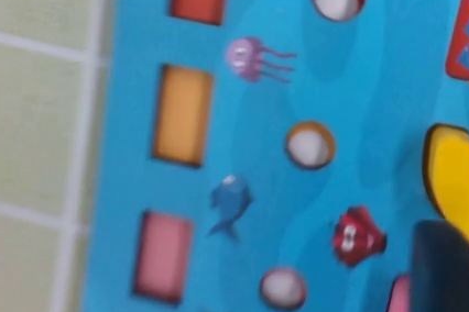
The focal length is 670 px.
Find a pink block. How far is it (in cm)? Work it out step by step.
Position in the image: (166, 235)
Opposite edges: (139, 254), (188, 261)
Span in the image = √((188 - 139)² + (261 - 254)²) = 49 px
Real span ≈ 1.4 cm
Distance = focal length · real span / span in the image = 670 · 1.4 / 49 = 19.1 cm
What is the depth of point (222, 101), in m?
0.17
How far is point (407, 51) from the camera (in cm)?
15.5
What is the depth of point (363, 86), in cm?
15.9
